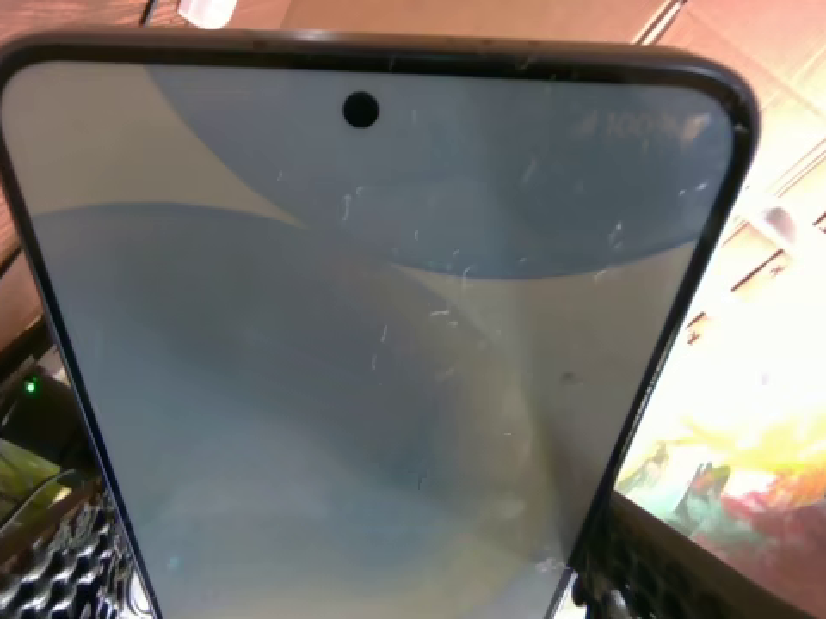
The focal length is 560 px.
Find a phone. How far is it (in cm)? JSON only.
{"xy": [369, 232], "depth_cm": 6.4}
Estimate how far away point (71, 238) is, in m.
0.06
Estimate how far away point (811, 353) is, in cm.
98.4
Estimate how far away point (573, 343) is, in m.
0.07
